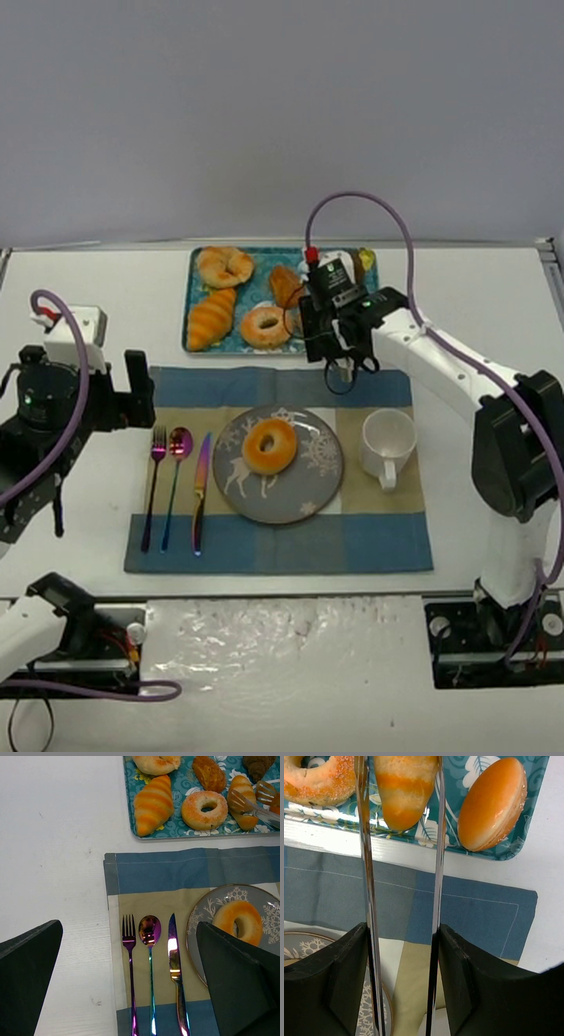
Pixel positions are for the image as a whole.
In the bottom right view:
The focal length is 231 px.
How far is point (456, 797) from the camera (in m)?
0.233
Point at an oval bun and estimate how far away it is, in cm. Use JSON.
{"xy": [491, 803], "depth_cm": 19.1}
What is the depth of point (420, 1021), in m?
0.279
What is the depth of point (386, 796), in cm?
20.7
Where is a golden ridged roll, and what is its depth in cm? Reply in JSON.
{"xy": [403, 785], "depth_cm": 19.8}
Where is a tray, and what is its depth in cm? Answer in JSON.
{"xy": [453, 797], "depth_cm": 23.3}
